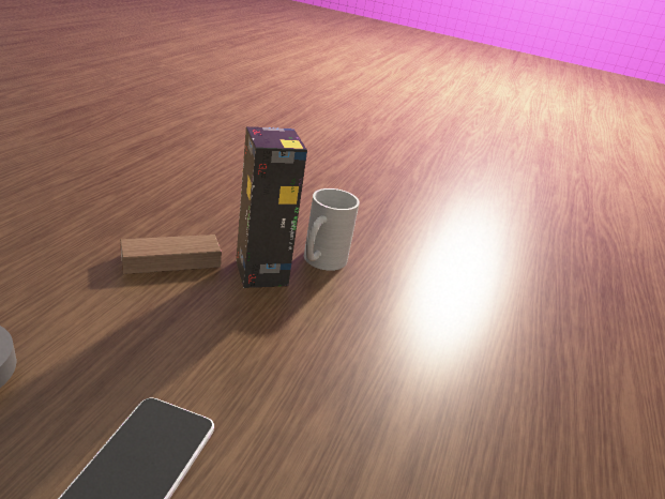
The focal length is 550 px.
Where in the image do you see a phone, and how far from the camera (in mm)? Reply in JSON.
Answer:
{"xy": [123, 488], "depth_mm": 452}

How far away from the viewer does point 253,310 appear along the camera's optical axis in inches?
27.33

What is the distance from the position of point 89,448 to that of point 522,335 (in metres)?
0.536

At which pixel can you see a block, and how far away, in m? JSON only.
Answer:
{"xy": [169, 254], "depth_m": 0.724}

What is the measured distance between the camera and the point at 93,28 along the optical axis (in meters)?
1.807

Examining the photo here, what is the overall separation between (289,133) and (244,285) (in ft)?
0.672

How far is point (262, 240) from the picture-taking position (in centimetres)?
69.9

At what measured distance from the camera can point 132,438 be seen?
49.5cm

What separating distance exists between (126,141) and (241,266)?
0.494 m

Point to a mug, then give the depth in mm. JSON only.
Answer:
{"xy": [330, 228], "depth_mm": 764}

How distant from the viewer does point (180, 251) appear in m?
0.734

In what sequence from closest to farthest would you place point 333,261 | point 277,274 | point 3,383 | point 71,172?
point 3,383 → point 277,274 → point 333,261 → point 71,172

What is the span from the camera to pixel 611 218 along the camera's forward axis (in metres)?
1.128

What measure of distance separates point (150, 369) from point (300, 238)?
1.149 feet

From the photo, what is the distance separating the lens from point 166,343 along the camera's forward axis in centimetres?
61.8

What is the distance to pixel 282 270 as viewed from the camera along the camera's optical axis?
73.2cm

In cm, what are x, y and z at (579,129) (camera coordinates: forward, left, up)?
(168.1, -74.0, 36.0)

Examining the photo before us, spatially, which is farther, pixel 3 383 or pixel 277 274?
pixel 277 274

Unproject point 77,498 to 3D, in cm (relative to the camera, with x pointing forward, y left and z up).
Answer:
(43.8, 20.6, -20.1)

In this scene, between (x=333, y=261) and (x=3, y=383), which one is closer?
(x=3, y=383)
